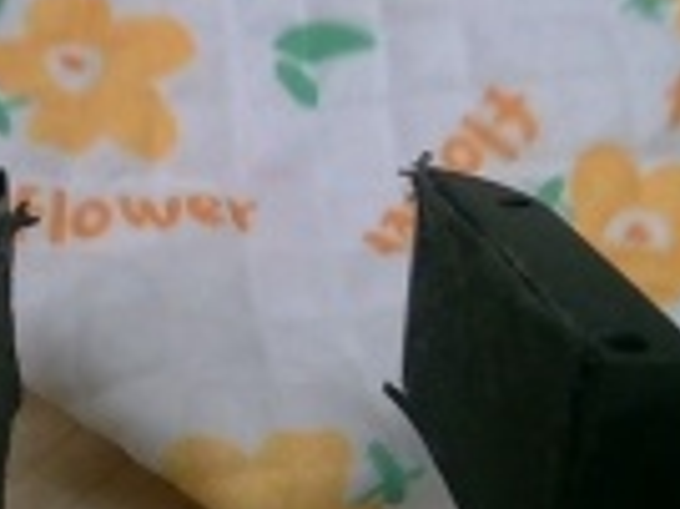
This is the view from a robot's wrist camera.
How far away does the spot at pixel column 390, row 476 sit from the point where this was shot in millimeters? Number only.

115

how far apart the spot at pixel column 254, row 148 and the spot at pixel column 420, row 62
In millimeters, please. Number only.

27

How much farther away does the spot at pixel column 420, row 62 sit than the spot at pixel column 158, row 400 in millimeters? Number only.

30

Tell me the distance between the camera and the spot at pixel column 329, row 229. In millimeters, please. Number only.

137

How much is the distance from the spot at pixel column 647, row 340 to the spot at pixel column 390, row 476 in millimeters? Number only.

44

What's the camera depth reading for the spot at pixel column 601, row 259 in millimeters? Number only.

88

